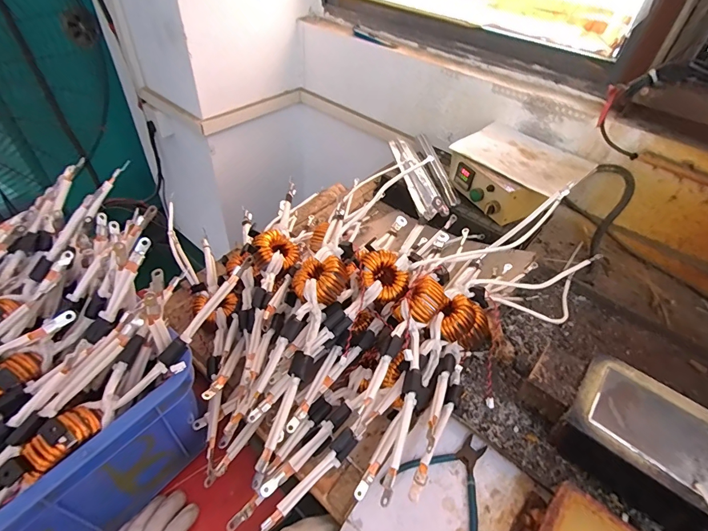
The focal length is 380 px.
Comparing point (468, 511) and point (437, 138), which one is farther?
point (437, 138)

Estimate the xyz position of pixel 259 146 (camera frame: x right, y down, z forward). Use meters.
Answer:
(-0.317, -0.401, 1.281)

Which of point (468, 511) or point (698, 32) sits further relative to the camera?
point (698, 32)

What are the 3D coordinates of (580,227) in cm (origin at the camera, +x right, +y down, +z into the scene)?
(52.7, -8.8, 88.8)

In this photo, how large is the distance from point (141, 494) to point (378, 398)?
1.121ft

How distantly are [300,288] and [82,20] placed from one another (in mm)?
1329

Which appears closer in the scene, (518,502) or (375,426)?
(518,502)

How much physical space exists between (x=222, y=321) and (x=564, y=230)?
774 mm

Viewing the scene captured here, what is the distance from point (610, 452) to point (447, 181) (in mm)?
622

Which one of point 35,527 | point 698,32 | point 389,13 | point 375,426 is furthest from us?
point 389,13

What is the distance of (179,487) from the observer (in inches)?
21.09

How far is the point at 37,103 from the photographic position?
0.850 metres

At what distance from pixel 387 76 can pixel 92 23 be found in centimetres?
100.3

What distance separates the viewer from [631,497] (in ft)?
1.571

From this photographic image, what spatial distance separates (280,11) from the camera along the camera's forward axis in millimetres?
1170

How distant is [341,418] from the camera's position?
50.2 cm

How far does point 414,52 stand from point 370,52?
13.4cm

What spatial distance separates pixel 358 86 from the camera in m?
1.201

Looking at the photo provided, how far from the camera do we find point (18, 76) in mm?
788

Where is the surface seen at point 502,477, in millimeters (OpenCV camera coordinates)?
(194, 276, 500)

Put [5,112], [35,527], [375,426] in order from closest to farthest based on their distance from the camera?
[35,527] → [375,426] → [5,112]

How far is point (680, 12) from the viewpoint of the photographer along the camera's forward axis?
63.9 cm

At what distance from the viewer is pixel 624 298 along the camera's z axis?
783 mm
